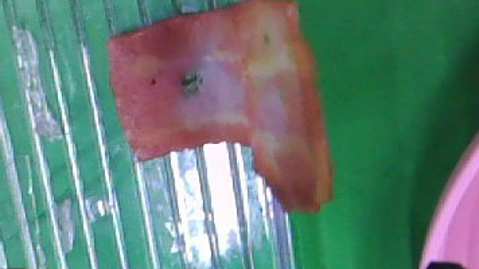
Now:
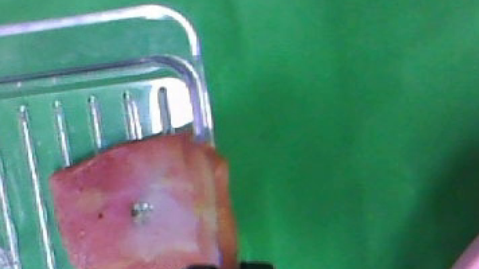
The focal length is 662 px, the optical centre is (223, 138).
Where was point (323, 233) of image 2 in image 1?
[357, 103]
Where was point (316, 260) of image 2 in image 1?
[350, 129]
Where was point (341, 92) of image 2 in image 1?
out of view
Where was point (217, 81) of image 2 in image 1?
out of view
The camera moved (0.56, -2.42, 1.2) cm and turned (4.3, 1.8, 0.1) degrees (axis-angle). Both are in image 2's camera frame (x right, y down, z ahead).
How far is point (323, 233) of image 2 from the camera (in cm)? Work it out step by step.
Same point in image 1: (357, 103)
Lens distortion: small
With the camera's turn undone = (357, 103) rotated by (-4.3, -1.8, -0.1) degrees = (335, 153)
Parallax in y = 153 - 233 = -80 px
Pixels from centre = 153 - 138 = 15 px
Depth = (focal length × move down - pixels from centre × move ahead) / parallax = (662 × (-2.42) - 15 × 1.2) / (-80) = (-1602.04 - 18) / (-80) = -1620.04 / (-80) = 20.3 cm
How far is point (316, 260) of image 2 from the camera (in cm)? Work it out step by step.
Same point in image 1: (350, 129)
Lens distortion: small
With the camera's turn undone = (350, 129) rotated by (-4.3, -1.8, -0.1) degrees = (329, 178)
Parallax in y = 178 - 260 = -82 px
Pixels from centre = 178 - 138 = 40 px
Depth = (focal length × move down - pixels from centre × move ahead) / parallax = (662 × (-2.42) - 40 × 1.2) / (-82) = (-1602.04 - 48) / (-82) = -1650.04 / (-82) = 20.1 cm
